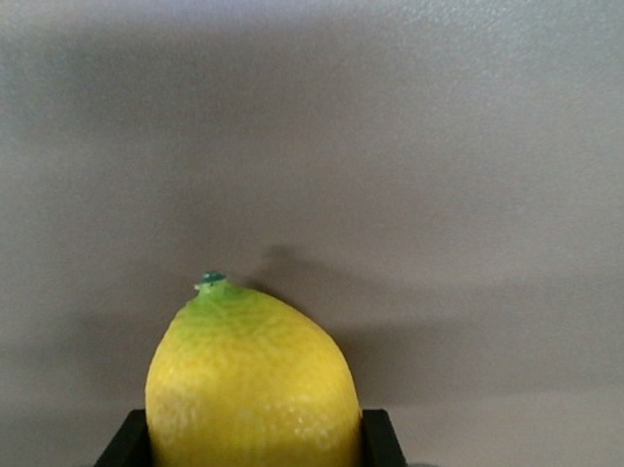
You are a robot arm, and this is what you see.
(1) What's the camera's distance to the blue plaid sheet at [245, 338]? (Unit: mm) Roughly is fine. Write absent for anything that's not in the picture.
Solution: absent
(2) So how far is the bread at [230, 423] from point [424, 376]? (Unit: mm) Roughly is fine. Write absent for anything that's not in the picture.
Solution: absent
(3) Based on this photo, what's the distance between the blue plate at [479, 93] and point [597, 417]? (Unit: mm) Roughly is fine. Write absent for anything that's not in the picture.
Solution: absent
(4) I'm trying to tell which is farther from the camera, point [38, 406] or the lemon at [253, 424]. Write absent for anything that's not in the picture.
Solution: Point [38, 406]
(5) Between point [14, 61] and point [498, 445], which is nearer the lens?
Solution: Point [14, 61]
